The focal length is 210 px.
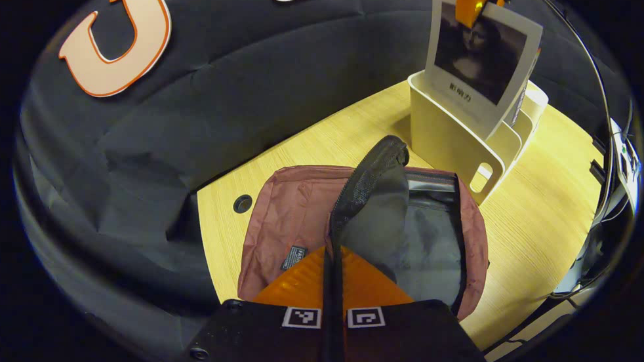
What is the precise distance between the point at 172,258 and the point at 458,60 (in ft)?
2.547

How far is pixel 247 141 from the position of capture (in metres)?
0.507

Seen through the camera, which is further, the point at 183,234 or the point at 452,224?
the point at 183,234

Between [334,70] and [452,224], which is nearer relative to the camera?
[452,224]

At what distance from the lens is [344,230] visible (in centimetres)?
15.4

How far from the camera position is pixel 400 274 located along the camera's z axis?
0.922ft

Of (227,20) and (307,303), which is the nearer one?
(307,303)

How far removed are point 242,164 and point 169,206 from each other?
10.33 inches

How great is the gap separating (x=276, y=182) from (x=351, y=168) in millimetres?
133

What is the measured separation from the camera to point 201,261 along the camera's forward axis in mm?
487

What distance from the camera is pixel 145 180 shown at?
1.321ft

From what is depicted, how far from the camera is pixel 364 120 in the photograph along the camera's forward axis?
564mm

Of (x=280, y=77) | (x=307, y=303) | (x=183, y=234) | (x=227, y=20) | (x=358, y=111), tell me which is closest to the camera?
(x=307, y=303)

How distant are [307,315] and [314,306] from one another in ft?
0.039

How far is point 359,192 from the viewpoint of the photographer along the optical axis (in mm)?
151

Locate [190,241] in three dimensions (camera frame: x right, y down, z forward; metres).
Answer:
(-0.370, 0.201, 0.488)

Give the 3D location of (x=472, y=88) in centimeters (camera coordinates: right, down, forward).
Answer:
(23.3, -15.6, 23.2)

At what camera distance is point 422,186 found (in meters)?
0.330

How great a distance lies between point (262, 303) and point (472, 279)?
0.320 metres

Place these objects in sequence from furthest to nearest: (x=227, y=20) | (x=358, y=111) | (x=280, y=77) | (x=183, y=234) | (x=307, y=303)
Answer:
1. (x=358, y=111)
2. (x=183, y=234)
3. (x=280, y=77)
4. (x=227, y=20)
5. (x=307, y=303)

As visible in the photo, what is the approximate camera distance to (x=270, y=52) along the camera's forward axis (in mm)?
332

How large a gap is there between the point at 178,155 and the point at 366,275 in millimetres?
509

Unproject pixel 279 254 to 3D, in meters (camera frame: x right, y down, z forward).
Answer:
(-0.067, 0.131, 0.305)
